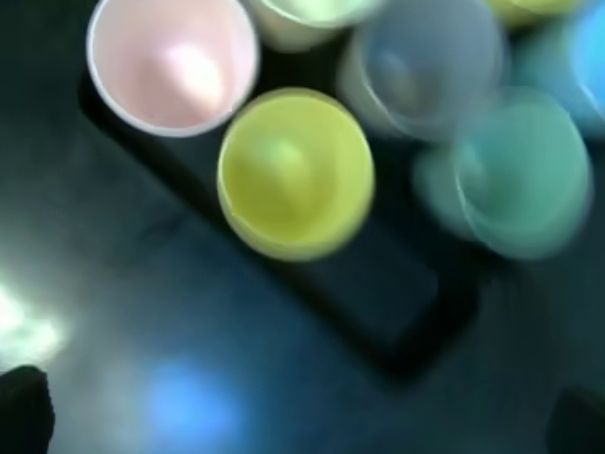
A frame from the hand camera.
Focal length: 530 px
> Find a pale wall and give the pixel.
Not in the image.
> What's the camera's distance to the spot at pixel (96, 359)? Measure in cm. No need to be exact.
32
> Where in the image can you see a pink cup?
(171, 49)
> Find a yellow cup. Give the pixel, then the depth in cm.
(296, 174), 30 cm
